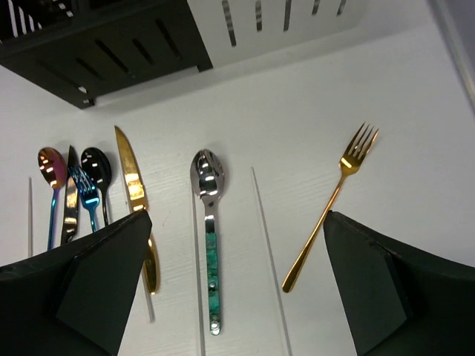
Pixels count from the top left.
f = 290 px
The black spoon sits 10.7 in from the gripper's fingertips.
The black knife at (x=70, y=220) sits 12.1 in from the gripper's fingertips.
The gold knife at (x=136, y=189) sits 9.9 in from the gripper's fingertips.
